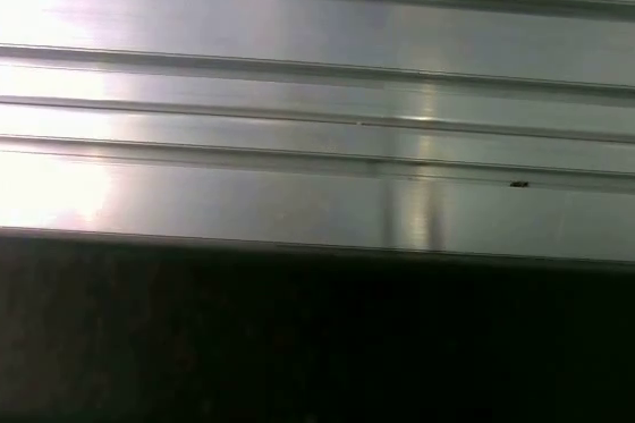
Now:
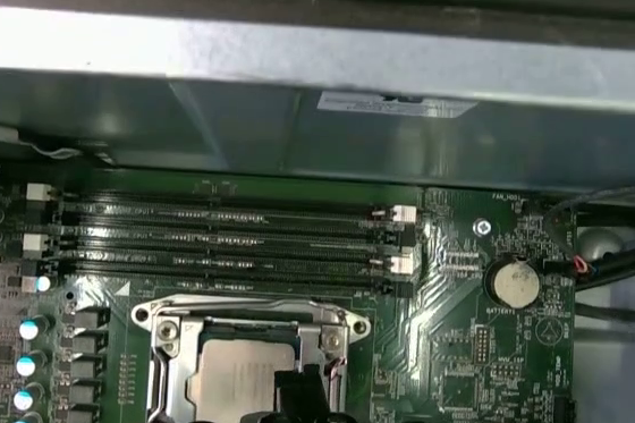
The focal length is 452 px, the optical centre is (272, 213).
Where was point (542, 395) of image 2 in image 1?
out of view
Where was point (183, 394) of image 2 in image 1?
out of view
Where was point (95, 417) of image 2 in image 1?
out of view
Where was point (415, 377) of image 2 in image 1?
out of view
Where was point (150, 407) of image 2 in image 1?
out of view
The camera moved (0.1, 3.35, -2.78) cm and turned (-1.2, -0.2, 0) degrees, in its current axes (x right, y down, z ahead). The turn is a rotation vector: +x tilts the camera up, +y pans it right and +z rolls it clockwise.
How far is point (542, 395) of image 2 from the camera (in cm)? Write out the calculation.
In image 1: out of view, so can't triangulate
Depth ≈ 19.6 cm
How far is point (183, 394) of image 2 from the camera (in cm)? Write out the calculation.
In image 1: out of view, so can't triangulate
Depth ≈ 18.6 cm
